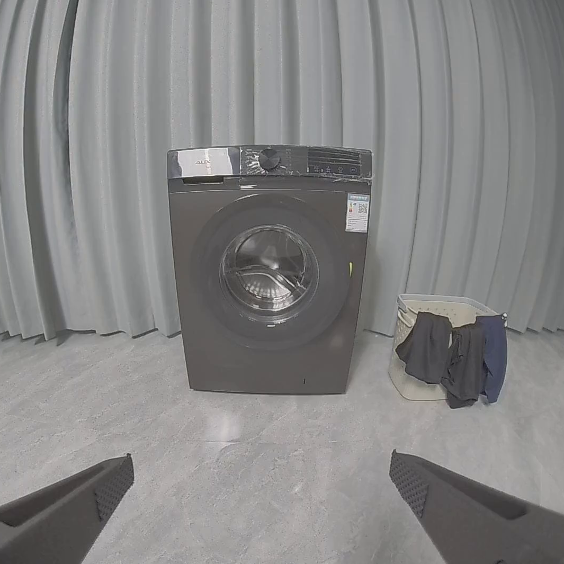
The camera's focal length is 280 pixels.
Question: I need the image direction: is the cream laundry basket near (459,309) up or down from the dark grey washing machine near (268,224) in this shot?
Answer: down

Question: Horizontally, relative to the dark grey washing machine near (268,224), is the cream laundry basket near (459,309) left or right in the picture?
Answer: right

Question: From this view, does the dark grey washing machine near (268,224) appear narrower than 120 cm? (yes/no)
Answer: yes

